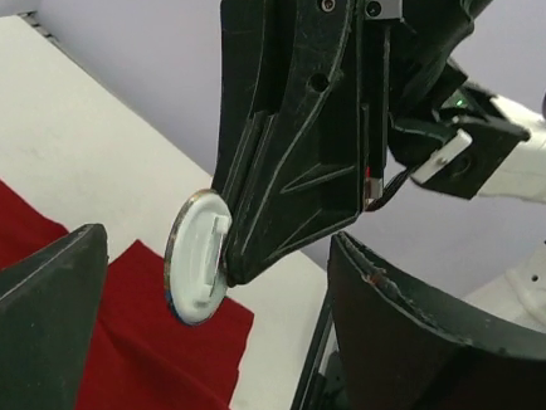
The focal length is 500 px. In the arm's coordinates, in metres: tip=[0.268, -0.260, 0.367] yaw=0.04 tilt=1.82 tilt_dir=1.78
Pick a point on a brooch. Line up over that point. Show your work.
Brooch: at (196, 278)
Where the gripper would land: (199, 258)
Gap right in the picture ≈ 0.003 m
Gap up in the picture ≈ -0.002 m
Picture right, in the arm's axes = (cos(yaw), sin(yaw)) = (cos(0.04), sin(0.04)) = (0.999, 0.040)
Picture up, in the arm's axes = (-sin(yaw), cos(yaw)) = (-0.040, 0.999)
Move = gap right × picture right + gap up × picture up = 0.003 × (0.999, 0.040) + (-0.002) × (-0.040, 0.999) = (0.003, -0.002) m
Goal = tip + move = (0.268, -0.260) + (0.003, -0.002) = (0.271, -0.262) m
Distance to move = √(0.003² + (-0.002)²) = 0.004 m
Lined up before the move (within 0.02 m)? 0.004 < 0.02, so yes
